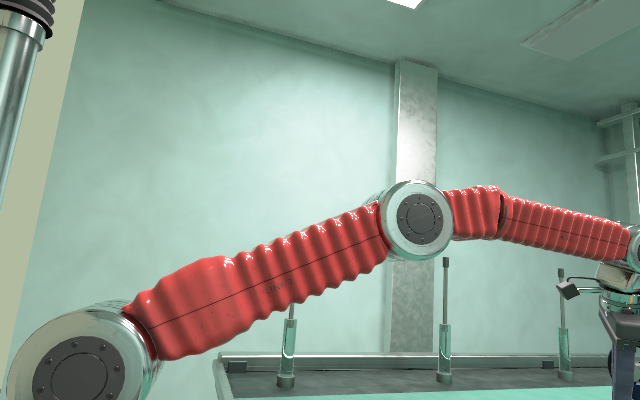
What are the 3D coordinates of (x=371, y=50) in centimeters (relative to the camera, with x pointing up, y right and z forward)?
(130.6, 45.0, 328.4)

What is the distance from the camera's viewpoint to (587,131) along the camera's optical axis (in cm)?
421.8

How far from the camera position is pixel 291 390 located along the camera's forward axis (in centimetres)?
89.2

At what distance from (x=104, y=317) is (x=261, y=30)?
10.296 feet

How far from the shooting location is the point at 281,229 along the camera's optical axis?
114.37 inches

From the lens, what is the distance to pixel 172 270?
2.609 meters

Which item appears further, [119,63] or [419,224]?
[119,63]

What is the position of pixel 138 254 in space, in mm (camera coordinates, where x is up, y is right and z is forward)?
(-370, -1234, 2555)

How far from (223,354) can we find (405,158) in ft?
8.386

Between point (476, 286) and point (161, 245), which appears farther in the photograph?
point (476, 286)

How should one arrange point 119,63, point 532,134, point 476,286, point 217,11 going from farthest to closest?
point 532,134
point 476,286
point 217,11
point 119,63

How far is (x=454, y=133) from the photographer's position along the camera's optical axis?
359.8 cm

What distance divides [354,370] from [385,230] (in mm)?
798

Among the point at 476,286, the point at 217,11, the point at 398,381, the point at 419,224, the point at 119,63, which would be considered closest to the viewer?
the point at 419,224

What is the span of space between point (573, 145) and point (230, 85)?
3676mm

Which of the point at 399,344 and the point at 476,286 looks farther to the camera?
the point at 476,286

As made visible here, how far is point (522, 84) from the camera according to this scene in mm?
3652

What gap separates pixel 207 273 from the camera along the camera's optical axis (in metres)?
0.407

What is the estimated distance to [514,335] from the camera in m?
3.473

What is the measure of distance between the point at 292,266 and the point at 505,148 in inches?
153.18

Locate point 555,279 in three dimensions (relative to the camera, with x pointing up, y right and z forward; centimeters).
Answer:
(-79.0, 234.1, 373.7)

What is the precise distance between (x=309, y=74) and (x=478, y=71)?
1592mm

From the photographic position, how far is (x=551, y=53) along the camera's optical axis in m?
3.053
